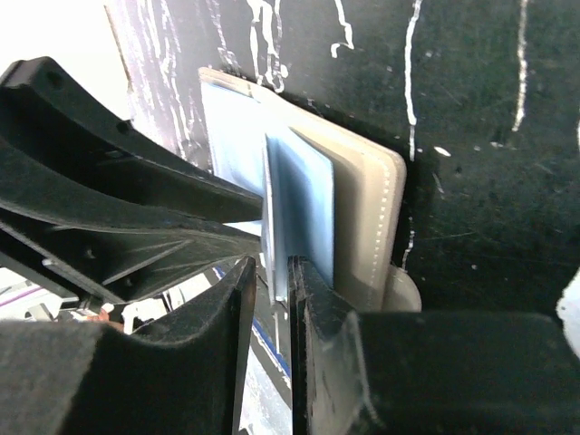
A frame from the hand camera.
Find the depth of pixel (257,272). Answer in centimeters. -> 26.4 cm
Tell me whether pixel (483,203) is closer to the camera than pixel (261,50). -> Yes
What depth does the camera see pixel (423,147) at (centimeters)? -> 9.4 cm
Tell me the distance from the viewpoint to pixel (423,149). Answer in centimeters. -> 9.4 cm
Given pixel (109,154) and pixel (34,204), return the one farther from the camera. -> Pixel (109,154)
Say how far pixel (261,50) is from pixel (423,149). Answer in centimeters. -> 9.3 cm
